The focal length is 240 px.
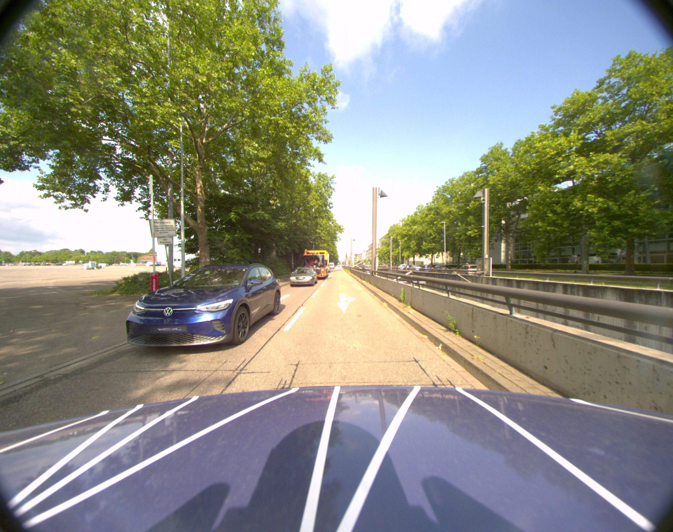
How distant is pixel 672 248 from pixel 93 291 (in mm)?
68791

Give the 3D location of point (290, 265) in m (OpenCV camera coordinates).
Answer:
(-8.15, -0.61, 40.36)

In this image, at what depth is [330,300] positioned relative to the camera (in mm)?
10892

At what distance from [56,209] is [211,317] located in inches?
727

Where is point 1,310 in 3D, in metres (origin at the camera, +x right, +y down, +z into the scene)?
(-10.60, 1.31, 7.44)

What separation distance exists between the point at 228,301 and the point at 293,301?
691cm

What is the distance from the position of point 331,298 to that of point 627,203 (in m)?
21.9

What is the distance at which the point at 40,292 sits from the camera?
1160cm

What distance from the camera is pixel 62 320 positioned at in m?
6.50

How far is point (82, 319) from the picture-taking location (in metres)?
6.69

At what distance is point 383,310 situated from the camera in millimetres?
8312

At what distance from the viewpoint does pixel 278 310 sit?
762 centimetres

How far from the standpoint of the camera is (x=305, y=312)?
327 inches

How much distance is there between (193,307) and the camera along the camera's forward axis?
13.3ft

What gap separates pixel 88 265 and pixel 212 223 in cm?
5563

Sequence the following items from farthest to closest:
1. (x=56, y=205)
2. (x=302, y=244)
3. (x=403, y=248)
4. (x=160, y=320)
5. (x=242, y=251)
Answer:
(x=403, y=248), (x=302, y=244), (x=242, y=251), (x=56, y=205), (x=160, y=320)

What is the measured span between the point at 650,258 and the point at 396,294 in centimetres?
4217

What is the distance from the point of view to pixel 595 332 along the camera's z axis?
2.04 meters

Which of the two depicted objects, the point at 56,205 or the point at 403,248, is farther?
the point at 403,248

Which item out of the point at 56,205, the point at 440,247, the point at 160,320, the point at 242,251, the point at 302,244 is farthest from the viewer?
the point at 440,247

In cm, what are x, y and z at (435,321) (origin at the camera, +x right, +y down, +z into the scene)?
(227, 123, 550)

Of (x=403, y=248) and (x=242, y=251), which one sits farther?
(x=403, y=248)

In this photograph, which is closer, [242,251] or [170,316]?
[170,316]
